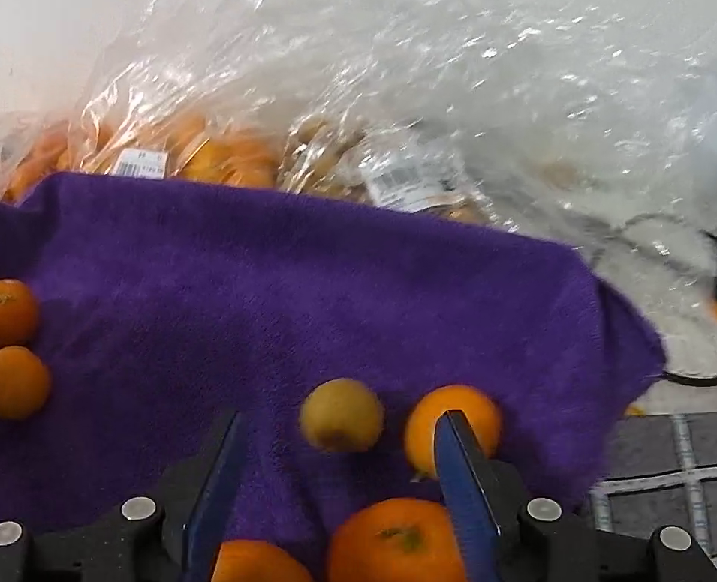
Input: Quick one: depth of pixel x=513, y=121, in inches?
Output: 10.0 inches
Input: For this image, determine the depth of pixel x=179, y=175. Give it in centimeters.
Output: 25.9 centimeters
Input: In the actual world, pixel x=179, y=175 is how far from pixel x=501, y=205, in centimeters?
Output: 18.7 centimeters
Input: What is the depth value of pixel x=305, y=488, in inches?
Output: 6.0 inches
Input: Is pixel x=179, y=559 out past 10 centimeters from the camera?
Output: No
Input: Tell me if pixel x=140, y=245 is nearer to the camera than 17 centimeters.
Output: No
